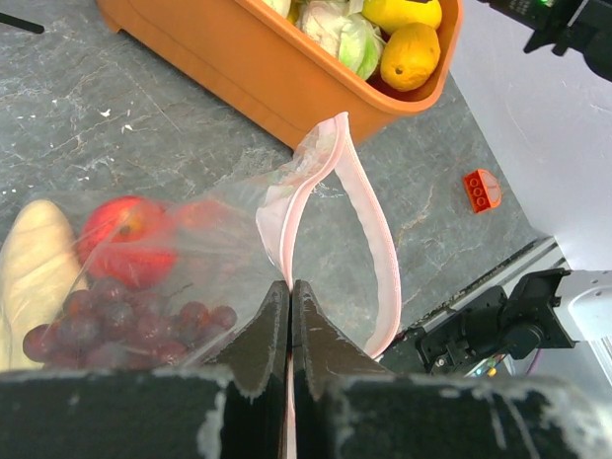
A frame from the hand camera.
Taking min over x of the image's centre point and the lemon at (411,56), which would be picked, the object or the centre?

the centre

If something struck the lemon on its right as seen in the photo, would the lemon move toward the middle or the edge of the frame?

the middle

